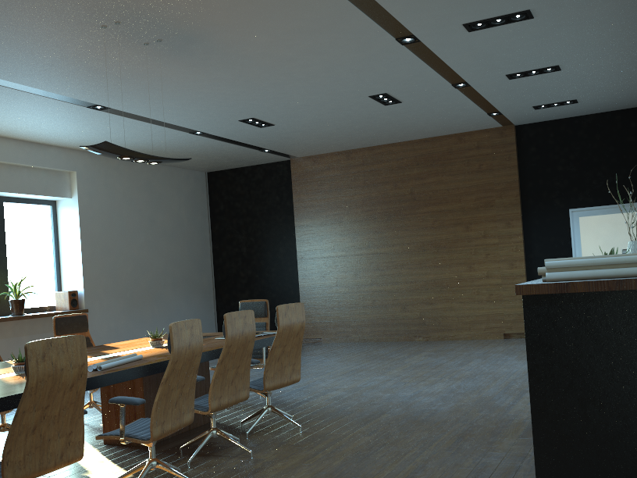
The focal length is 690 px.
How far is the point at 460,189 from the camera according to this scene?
40.7ft

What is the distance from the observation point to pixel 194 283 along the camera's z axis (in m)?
14.3

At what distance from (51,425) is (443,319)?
9.54 m

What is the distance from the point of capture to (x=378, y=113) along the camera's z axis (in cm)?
1049

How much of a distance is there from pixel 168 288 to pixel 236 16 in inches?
319

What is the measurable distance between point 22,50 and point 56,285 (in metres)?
5.75

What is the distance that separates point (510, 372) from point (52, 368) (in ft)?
19.9

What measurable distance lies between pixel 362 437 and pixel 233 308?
9254 mm

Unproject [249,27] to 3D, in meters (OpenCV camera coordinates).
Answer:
(-0.65, -1.98, 6.56)

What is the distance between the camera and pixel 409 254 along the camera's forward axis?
12.8 m

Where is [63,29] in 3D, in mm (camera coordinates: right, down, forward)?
(-2287, -1879, 6305)

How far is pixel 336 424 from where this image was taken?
6186mm

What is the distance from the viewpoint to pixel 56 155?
37.0ft

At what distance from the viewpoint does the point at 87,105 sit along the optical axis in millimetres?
8919

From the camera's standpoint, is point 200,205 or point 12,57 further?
point 200,205

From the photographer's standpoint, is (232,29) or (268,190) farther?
(268,190)

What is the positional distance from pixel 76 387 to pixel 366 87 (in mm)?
6130

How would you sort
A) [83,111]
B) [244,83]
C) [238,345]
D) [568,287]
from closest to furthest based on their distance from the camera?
[568,287]
[238,345]
[244,83]
[83,111]

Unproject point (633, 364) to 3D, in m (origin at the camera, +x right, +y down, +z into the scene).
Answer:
(1.57, 0.62, 3.40)

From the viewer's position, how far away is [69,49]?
684 cm

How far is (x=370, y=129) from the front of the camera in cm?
1159

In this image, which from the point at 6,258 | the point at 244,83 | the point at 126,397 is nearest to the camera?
the point at 126,397

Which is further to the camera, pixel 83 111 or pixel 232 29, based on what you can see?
pixel 83 111
